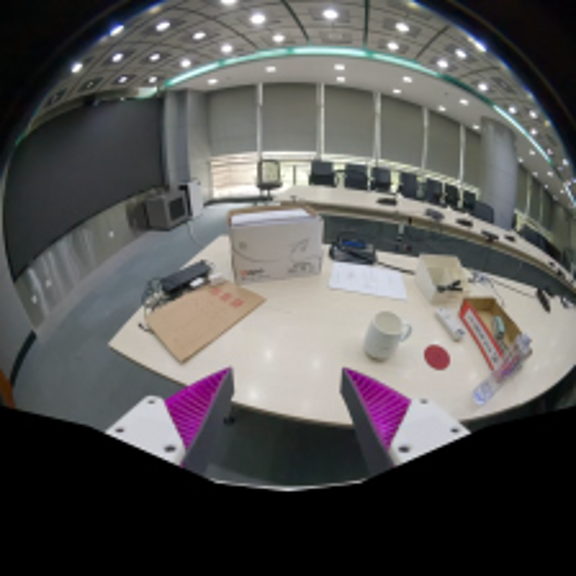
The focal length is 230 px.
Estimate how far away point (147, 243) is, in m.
3.15
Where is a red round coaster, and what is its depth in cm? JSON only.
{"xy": [435, 356], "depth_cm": 51.1}
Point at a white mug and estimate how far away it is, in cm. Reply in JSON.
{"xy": [384, 343], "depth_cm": 48.1}
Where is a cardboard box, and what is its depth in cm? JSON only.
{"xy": [268, 243], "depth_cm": 73.2}
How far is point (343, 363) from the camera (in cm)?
51.9
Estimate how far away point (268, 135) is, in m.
4.27
